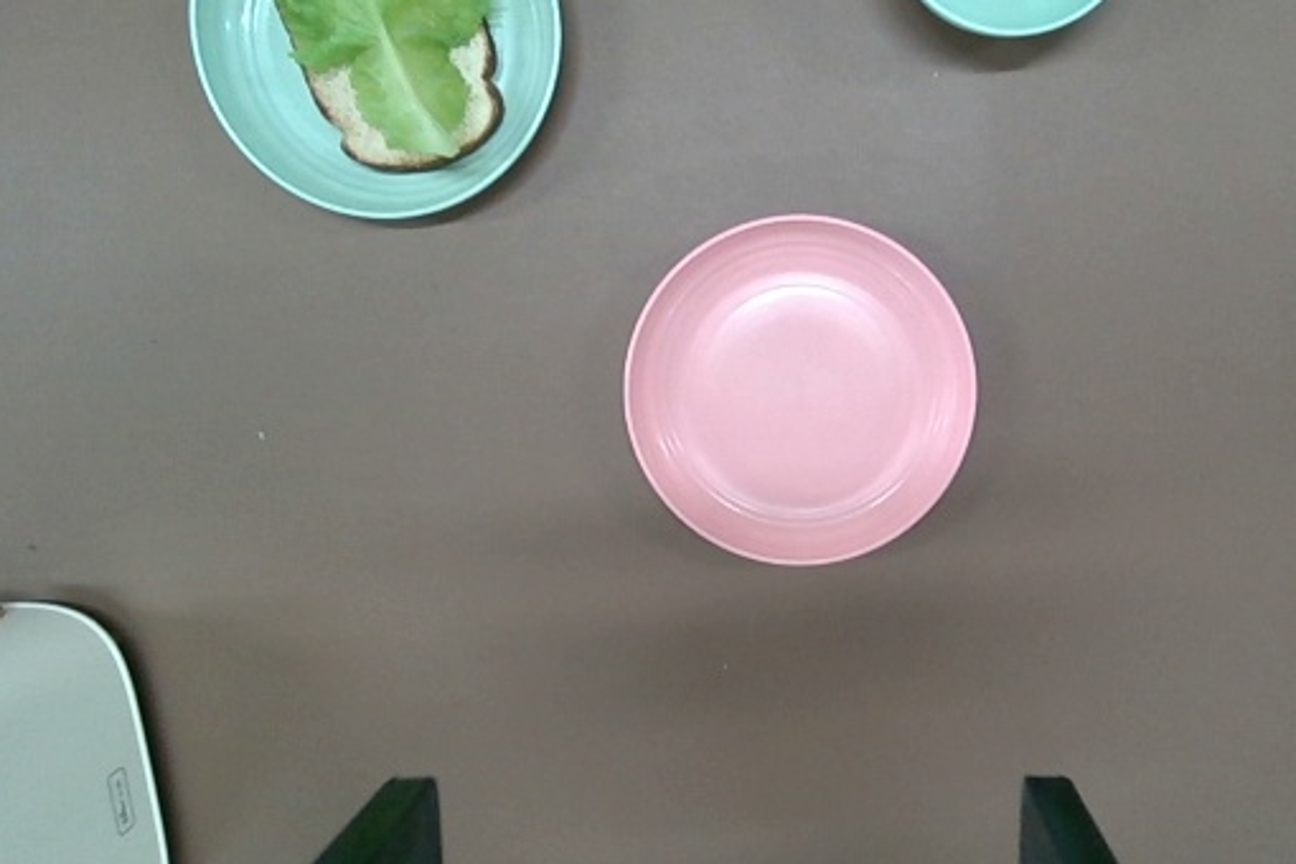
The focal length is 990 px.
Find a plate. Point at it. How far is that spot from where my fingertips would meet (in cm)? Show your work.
Where the fingertips would meet: pixel (733, 800), depth ≈ 16.4 cm
Plate: pixel (801, 354), depth ≈ 56.8 cm
Ahead = object depth - fingertip depth = 56.8 - 16.4 = 40.4 cm
Right of the fingertips ≈ 1.4 cm
Down from the fingertips ≈ -10.4 cm
Straight-line distance = √(ahead² + right² + down²) = √(40.4² + 1.4² + (-10.4)²) = 41.7 cm
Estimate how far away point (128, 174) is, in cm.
55.8
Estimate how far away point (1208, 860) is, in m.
0.612
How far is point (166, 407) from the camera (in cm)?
57.7
